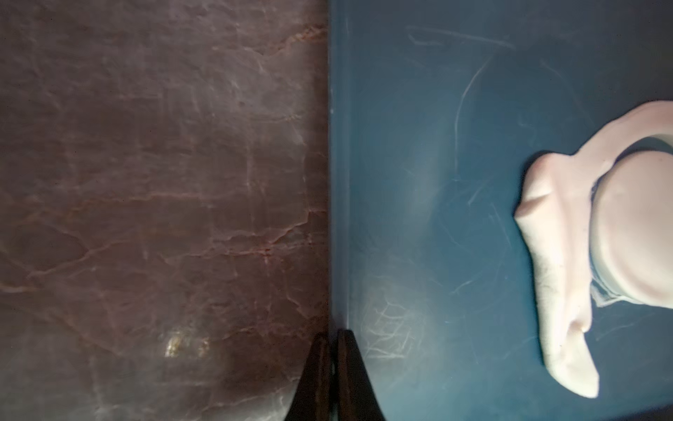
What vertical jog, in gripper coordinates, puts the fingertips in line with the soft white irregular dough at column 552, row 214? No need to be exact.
up: 4 cm

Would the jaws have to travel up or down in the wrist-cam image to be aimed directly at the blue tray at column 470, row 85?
up

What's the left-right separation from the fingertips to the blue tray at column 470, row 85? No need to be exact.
right: 6 cm

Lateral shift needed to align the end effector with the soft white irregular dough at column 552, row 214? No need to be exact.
right: 10 cm

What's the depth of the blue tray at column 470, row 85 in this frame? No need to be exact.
10 cm

